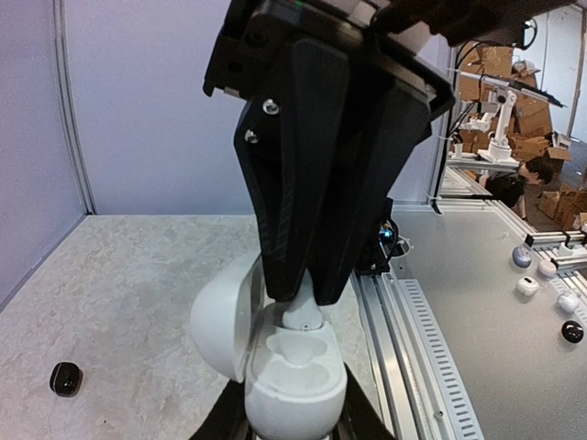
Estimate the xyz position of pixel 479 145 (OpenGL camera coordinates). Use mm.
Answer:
(915, 343, -1307)

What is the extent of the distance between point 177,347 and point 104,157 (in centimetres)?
62.2

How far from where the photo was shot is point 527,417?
279mm

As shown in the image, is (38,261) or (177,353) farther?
(38,261)

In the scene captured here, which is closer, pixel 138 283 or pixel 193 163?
pixel 138 283

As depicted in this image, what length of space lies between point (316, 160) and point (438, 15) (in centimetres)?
5.5

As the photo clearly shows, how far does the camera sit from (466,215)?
78.2 centimetres

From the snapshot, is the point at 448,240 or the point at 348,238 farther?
the point at 448,240

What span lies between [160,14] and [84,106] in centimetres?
33.2

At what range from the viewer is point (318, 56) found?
8.5cm

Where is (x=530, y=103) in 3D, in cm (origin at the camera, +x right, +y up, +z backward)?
(298.9, 140.6, -293.1)

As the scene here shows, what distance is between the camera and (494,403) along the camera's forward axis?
1.025ft

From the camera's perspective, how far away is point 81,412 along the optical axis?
11.70 inches

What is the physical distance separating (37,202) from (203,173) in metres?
0.454

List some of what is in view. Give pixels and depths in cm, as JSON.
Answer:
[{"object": "white charging case", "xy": [290, 371], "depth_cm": 6.6}, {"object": "white earbud", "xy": [301, 315], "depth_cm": 9.1}]

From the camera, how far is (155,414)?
31.8 centimetres

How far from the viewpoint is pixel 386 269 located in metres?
0.579

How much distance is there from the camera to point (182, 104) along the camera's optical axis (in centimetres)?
70.8
